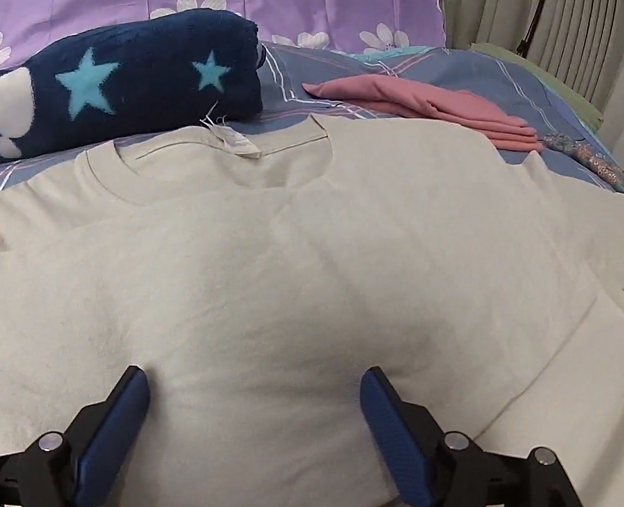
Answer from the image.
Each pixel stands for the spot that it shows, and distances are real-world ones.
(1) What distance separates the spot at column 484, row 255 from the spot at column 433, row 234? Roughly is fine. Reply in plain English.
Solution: The real-world distance between the spot at column 484, row 255 and the spot at column 433, row 234 is approximately 3 cm.
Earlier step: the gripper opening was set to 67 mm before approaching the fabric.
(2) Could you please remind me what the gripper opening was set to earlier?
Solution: The gripper opening was set to 67 mm.
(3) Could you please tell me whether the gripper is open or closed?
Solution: It is open.
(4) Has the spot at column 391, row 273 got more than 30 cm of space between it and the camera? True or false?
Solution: false
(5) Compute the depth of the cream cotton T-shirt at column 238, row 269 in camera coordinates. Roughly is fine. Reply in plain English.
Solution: From the viewpoint of this photo, the cream cotton T-shirt at column 238, row 269 is 13 cm away.
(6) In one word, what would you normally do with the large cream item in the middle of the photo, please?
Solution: Wear
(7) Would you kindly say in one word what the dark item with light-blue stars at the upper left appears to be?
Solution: Blanket
